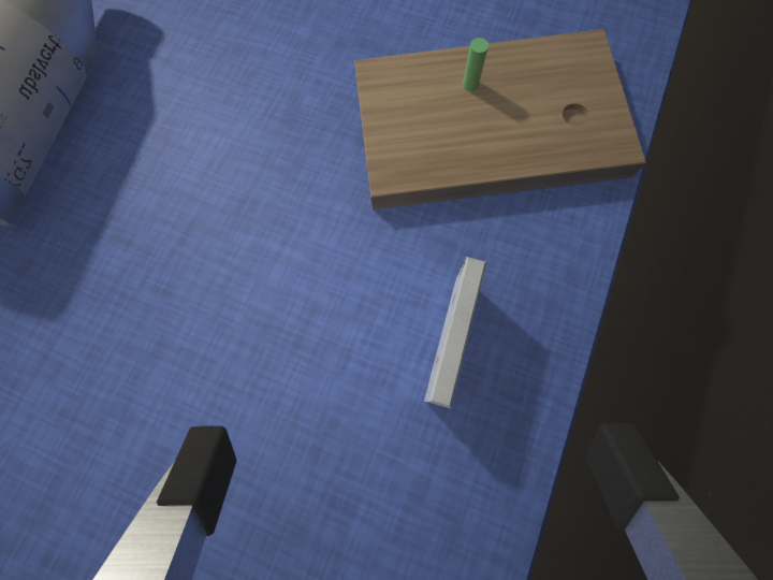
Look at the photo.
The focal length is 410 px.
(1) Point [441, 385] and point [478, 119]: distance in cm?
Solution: 12.0cm
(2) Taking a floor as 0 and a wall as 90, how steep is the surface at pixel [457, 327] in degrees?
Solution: 1°
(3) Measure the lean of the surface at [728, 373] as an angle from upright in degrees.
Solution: 0°
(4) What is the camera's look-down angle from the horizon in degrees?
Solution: 75°
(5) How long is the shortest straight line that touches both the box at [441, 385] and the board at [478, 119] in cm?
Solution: 3.8cm
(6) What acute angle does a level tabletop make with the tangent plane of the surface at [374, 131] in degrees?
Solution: 0°
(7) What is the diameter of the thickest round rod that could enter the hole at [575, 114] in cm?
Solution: 1.2cm
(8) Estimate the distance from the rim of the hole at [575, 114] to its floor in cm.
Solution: 0.4cm
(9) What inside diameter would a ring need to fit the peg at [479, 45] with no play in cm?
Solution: 0.7cm
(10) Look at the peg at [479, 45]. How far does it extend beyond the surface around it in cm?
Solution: 2.2cm
